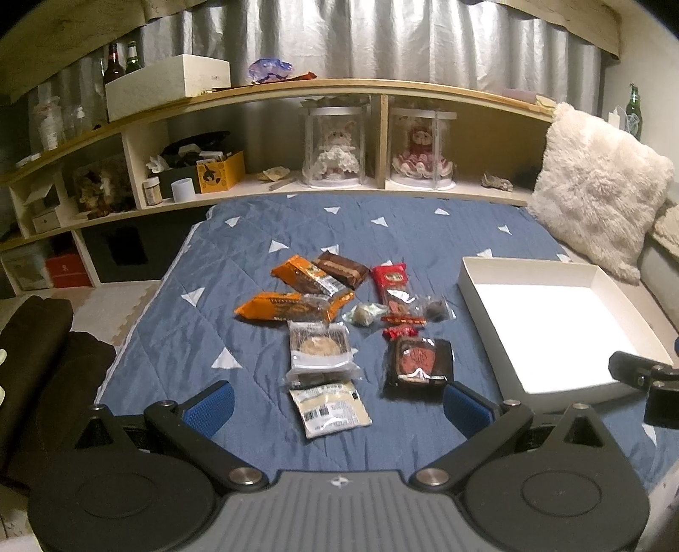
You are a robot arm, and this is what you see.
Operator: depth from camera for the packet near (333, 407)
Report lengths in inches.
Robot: 12.7 inches, roughly.
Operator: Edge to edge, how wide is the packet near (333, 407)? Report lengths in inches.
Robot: Looks like 2.7 inches.
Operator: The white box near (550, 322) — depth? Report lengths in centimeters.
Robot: Roughly 43.2 centimeters from the viewpoint.
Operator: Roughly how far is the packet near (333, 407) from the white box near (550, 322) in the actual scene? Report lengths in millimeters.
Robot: About 375 millimeters apart.
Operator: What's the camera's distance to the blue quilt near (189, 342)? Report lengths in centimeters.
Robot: It's 38.6 centimeters away.
